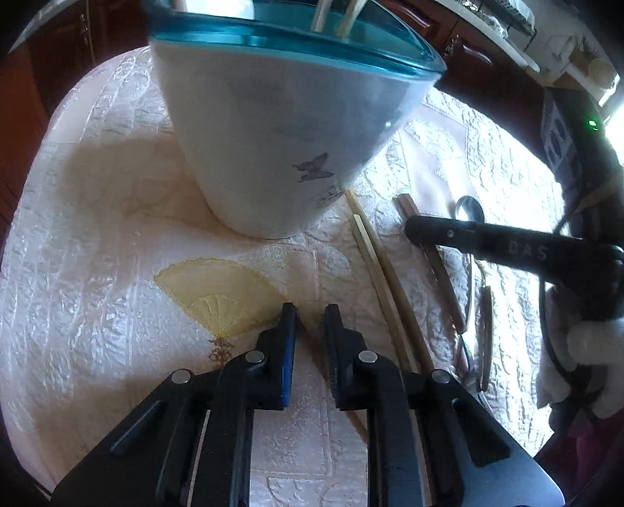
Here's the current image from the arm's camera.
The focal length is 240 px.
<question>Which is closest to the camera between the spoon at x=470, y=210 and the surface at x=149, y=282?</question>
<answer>The surface at x=149, y=282</answer>
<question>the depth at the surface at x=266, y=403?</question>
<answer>2.5 in</answer>
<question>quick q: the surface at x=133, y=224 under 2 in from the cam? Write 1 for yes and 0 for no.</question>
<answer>0</answer>
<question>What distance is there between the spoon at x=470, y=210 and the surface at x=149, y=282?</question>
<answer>10.0 in</answer>
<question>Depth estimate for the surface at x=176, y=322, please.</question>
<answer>4.1 in</answer>
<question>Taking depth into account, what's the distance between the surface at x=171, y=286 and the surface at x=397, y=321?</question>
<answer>5.0 in</answer>
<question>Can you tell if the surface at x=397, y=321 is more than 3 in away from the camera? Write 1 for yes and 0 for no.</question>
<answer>1</answer>
